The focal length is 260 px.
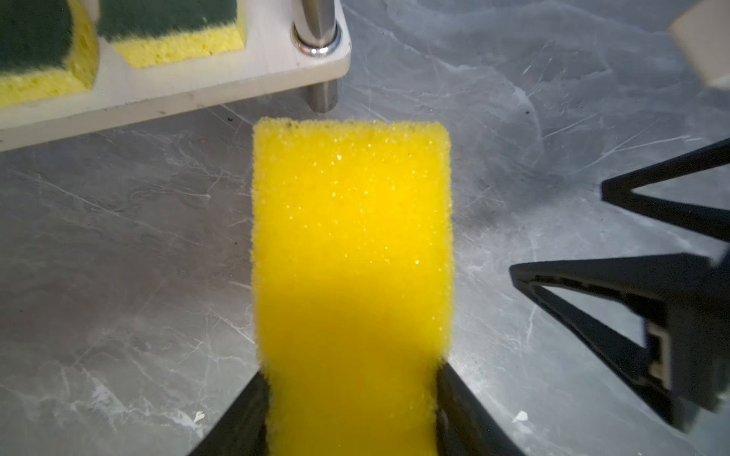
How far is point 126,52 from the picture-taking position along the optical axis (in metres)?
0.135

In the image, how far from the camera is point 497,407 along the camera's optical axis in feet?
0.673

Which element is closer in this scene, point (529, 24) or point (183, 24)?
point (183, 24)

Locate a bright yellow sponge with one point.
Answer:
[352,237]

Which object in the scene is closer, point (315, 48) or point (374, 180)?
point (374, 180)

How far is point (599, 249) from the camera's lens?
229 mm

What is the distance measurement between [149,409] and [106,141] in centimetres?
19.5

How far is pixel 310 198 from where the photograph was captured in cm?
8.8

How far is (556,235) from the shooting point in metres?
0.227

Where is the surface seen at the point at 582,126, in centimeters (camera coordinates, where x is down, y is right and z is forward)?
(-8.6, 21.5, 24.3)

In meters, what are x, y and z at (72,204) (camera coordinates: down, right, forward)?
(-0.014, -0.219, 0.196)

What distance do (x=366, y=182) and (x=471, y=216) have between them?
0.165m

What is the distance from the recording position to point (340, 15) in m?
0.162

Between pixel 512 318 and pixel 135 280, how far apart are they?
0.301 metres

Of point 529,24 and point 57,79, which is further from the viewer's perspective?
point 529,24

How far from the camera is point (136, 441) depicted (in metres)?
0.181

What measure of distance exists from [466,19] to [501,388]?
313 millimetres

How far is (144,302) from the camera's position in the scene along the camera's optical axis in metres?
0.192
